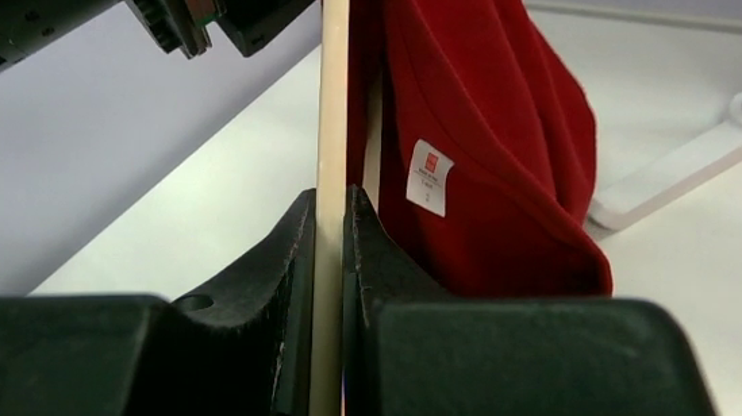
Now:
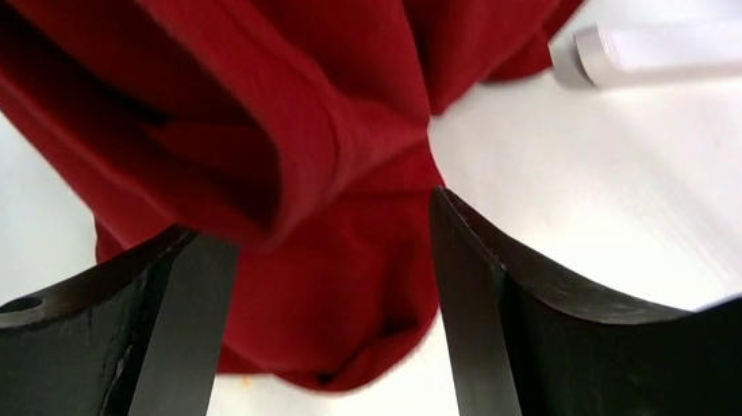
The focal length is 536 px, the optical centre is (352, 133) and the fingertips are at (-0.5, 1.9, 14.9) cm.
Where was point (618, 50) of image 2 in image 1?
[612, 201]
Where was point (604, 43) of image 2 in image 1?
[601, 201]
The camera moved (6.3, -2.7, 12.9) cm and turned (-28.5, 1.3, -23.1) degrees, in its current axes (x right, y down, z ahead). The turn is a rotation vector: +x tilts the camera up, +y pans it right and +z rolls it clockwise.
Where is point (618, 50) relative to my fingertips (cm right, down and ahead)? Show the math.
In image 1: (612, 201)
Lens distortion: too large to triangulate
Estimated depth ≈ 29.9 cm
Right of the camera ≈ 15.0 cm
Down from the camera ≈ -4.7 cm
Offset = (right, down, depth) - fingertips = (15.0, -4.7, 29.9) - (-0.5, 1.9, 14.9) = (15.5, -6.6, 15.0) cm
Is that point where the fingertips would close? no
